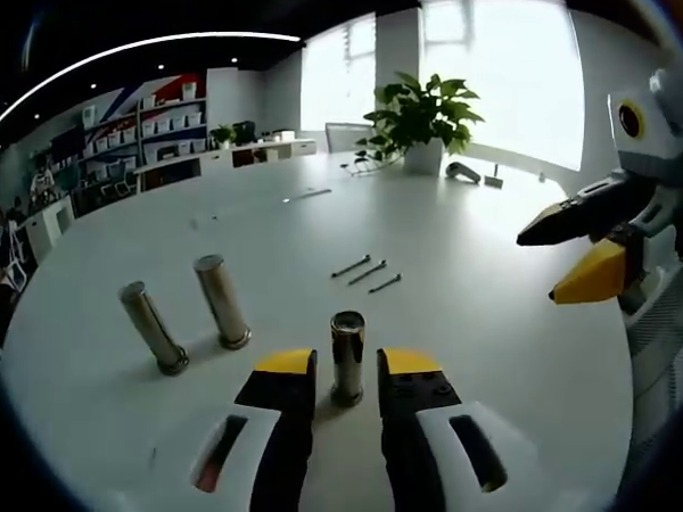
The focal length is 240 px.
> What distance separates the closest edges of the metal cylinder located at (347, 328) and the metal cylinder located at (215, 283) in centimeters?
Around 7.2 cm
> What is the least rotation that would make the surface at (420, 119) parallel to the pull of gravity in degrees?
Around 27°
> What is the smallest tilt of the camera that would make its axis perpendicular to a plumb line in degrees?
Around 30°
